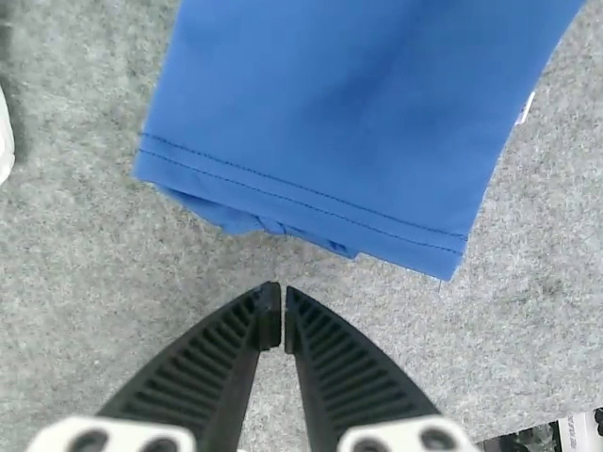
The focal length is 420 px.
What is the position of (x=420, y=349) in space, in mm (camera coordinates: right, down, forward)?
(70, 79, 273)

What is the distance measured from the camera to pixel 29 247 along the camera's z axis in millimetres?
236

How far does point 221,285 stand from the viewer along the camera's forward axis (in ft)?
0.823

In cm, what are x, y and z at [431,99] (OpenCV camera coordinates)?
(4.7, -5.0, 16.8)

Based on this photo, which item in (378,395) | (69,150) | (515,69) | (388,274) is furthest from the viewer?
(388,274)

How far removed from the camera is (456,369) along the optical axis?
11.01 inches

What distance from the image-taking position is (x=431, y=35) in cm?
16.3

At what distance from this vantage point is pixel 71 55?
21.2cm

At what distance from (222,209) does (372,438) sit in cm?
13.5

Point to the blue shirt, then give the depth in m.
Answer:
(358,104), 0.174 m

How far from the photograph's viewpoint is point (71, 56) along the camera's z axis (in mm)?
212

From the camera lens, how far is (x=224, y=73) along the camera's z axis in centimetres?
16.9

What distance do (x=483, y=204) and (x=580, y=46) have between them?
0.098 metres

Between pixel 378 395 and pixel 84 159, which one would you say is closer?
pixel 378 395

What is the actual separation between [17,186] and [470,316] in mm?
273

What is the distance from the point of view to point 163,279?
0.811ft

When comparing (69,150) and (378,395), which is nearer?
(378,395)

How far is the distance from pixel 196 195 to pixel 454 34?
0.393ft
